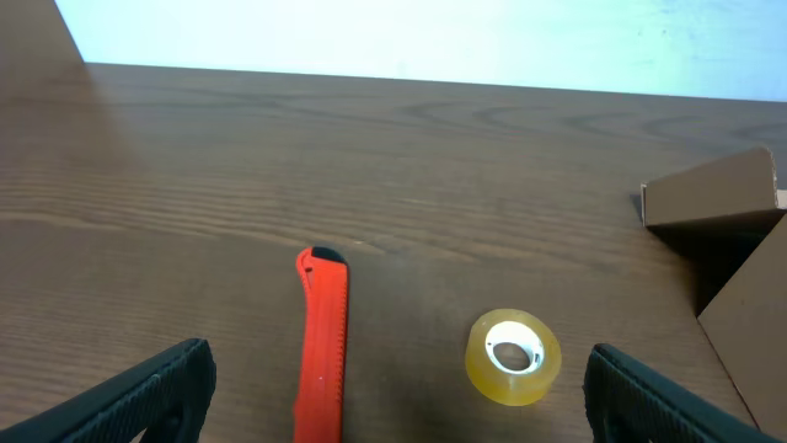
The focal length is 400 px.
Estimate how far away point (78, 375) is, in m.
0.236
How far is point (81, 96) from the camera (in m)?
0.522
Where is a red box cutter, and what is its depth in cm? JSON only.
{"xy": [321, 263], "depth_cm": 28.5}
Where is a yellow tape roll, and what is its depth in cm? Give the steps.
Position in the image: (514, 388)
Opposite edges: (502, 402), (524, 311)
Size in pixels = sqrt((524 - 502)^2 + (402 - 311)^2) = 94 px
Actual size: about 5.7 cm
Distance = focal length * actual size / size in pixels = 400 * 5.7 / 94 = 24.3 cm
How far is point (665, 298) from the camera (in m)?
0.289
